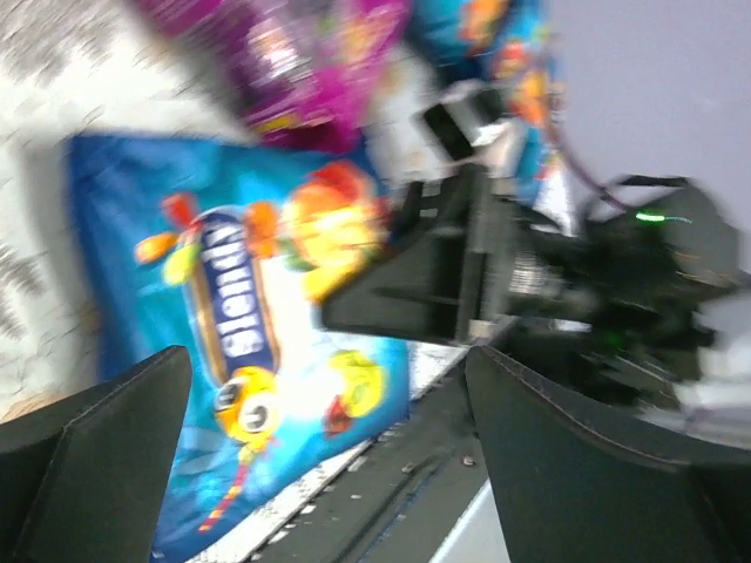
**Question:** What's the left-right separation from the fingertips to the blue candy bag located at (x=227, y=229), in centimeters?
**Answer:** Around 4.9 centimeters to the left.

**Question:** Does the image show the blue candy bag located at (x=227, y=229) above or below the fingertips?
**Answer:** The blue candy bag located at (x=227, y=229) appears above the fingertips in the image.

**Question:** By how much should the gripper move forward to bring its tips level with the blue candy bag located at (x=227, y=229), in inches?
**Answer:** 3.5 inches.

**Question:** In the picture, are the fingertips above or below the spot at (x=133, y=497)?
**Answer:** In the picture, the fingertips are above the spot at (x=133, y=497).

